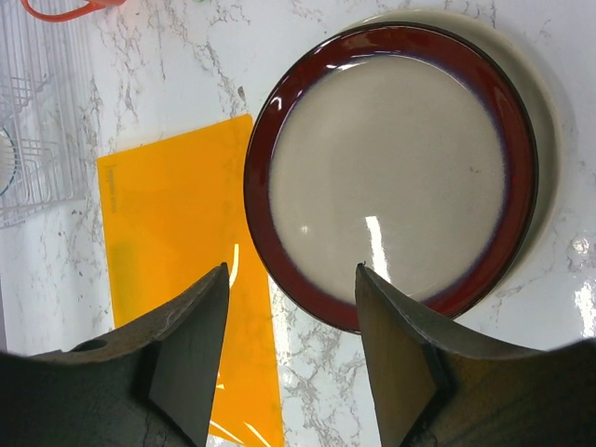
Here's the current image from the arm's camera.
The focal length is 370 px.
Pixel column 580, row 170 has a depth from the camera of 0.197 m.
Pixel column 44, row 23 lies at roughly 0.557 m from the camera.
The estimated depth of pixel column 594, row 124 from the camera is 0.193 m.
The Euclidean distance from pixel column 478, row 40 to pixel column 44, row 23 measures 0.636 m.
The distance between the lens and pixel column 478, row 40 is 0.215 m.
